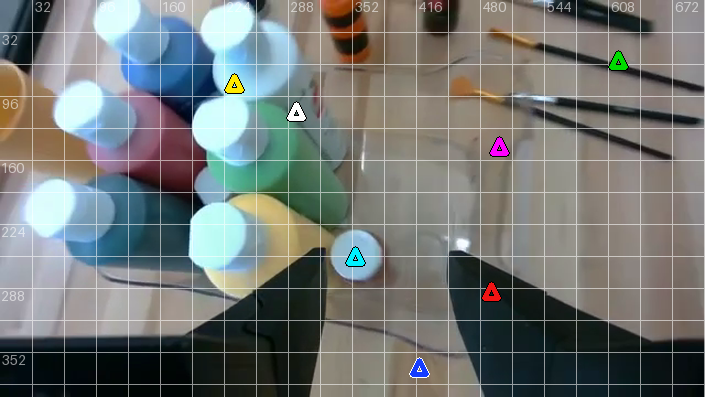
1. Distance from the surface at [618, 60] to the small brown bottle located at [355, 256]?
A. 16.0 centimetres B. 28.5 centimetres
B
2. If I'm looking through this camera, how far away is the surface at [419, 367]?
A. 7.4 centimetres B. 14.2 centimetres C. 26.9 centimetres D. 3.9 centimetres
C
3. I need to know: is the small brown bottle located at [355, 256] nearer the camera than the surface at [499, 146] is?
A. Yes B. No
A
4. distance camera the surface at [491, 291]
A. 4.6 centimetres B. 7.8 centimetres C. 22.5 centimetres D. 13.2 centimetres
B
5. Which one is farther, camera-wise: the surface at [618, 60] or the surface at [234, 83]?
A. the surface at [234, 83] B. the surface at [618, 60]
B
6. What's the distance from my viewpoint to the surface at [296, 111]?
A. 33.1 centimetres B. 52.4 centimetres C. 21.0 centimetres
C
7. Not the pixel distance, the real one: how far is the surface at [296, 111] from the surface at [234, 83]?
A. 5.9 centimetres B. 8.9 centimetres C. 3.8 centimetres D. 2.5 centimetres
C
